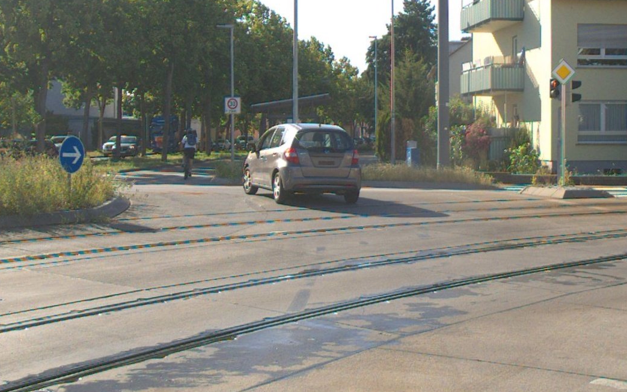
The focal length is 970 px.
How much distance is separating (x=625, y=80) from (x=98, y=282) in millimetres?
30517

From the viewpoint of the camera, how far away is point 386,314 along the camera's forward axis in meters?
8.11

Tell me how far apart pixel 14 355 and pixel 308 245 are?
635 cm

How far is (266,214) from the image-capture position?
16905 mm

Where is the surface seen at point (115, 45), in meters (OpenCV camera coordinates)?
(-9.93, -7.17, 48.34)

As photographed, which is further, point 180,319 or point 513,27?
point 513,27

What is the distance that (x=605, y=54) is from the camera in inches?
1433

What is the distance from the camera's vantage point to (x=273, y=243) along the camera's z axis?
42.4 ft

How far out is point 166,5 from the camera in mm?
50082

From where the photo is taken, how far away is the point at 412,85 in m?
78.2

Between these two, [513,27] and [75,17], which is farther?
[75,17]

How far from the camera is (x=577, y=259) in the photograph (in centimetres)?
1150

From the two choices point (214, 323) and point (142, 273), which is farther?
point (142, 273)

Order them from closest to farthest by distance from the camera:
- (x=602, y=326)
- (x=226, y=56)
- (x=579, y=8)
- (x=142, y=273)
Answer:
1. (x=602, y=326)
2. (x=142, y=273)
3. (x=579, y=8)
4. (x=226, y=56)

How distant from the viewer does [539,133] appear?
37661mm

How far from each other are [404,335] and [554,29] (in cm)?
3056

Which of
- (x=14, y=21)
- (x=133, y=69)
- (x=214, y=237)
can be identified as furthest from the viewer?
(x=133, y=69)

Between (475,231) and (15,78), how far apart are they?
187 ft

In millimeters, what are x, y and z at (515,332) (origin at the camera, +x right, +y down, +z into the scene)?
(1567, 1008, 7574)

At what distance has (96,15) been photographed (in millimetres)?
44290

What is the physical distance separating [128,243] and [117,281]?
3068 mm

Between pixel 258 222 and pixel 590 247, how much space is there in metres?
5.62

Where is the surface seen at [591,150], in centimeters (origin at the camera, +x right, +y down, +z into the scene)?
(1050, -165, 3641)
